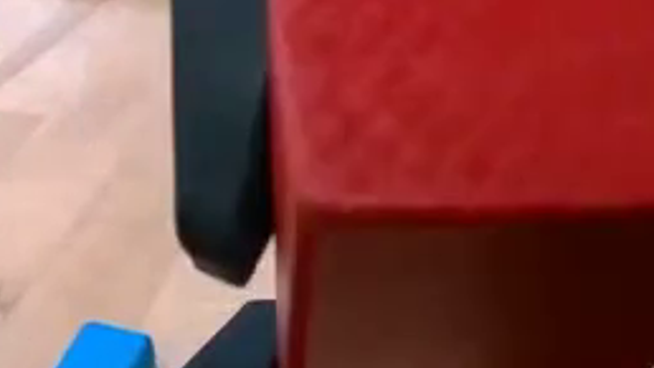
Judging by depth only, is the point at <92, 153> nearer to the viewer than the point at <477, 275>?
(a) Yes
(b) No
(b)
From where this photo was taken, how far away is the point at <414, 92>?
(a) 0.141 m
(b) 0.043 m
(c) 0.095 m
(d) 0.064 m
(b)
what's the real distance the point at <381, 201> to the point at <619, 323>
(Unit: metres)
0.020 m.
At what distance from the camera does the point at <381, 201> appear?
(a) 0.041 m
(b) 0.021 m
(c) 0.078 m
(a)
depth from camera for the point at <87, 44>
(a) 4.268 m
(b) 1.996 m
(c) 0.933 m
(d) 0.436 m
(d)
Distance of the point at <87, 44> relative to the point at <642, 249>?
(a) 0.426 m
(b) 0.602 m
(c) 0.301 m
(a)
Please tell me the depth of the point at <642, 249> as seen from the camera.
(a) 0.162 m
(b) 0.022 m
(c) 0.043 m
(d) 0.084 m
(c)
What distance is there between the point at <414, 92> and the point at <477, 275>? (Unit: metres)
0.011 m.
